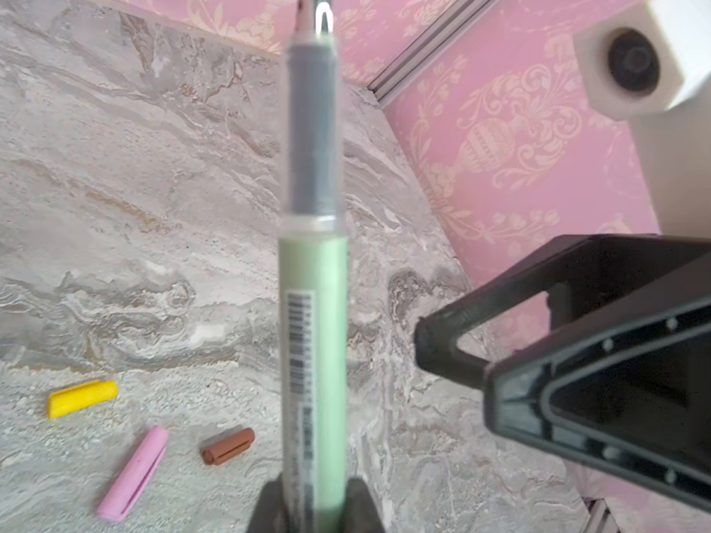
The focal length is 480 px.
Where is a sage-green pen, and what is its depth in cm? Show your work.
Pixel: (311, 139)
Opposite edges: (280, 303), (347, 303)
Span in the image = 347 - 280 = 67 px
True span ~ 1.1 cm
Depth = focal length * true span / span in the image = 480 * 1.1 / 67 = 7.9 cm
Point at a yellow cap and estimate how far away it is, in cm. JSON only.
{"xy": [79, 396], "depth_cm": 29.5}
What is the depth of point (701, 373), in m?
0.127
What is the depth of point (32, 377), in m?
0.293
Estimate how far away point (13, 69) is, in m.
0.389
